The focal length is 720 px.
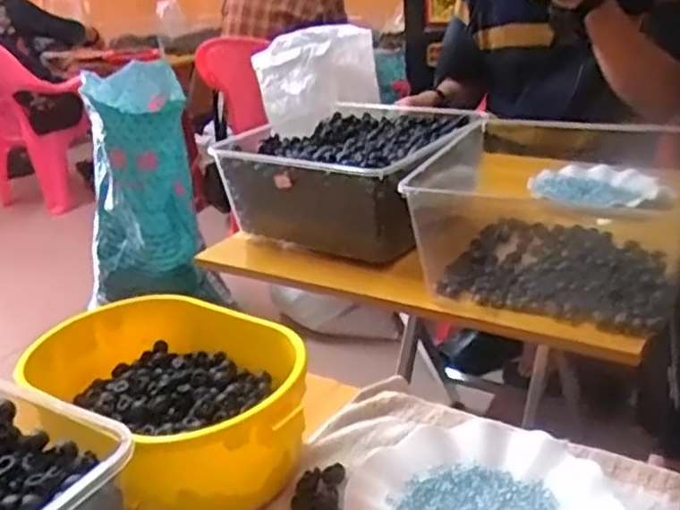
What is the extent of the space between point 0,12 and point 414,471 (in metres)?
2.61

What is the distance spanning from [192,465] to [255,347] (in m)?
0.15

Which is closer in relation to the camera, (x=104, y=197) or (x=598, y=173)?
(x=598, y=173)

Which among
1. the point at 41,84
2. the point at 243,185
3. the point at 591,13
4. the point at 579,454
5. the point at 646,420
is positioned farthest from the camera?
the point at 41,84

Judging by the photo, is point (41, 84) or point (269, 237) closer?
point (269, 237)

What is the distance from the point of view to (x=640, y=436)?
1.37m

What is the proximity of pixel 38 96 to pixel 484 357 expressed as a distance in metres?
1.98

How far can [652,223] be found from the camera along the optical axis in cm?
116.1

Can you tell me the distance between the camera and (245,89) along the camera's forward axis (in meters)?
2.05

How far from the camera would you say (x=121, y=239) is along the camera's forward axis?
1723 mm

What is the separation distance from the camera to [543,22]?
4.609 feet

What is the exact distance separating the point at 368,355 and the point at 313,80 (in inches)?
26.61

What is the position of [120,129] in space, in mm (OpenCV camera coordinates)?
(-473, -271, 1543)

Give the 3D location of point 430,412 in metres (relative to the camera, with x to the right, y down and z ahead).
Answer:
(0.081, 0.139, 0.635)

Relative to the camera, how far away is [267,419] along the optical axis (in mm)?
481

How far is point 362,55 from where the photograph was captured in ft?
5.09

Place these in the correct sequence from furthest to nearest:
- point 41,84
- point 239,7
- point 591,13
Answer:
point 41,84
point 239,7
point 591,13

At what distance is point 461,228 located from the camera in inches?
41.00

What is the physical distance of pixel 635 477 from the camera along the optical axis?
0.54 metres

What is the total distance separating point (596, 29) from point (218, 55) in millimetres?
1164

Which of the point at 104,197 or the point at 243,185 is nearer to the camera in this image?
the point at 243,185

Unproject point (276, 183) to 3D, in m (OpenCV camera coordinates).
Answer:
(-0.083, -0.094, 0.943)

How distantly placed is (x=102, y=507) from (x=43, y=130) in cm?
256.1
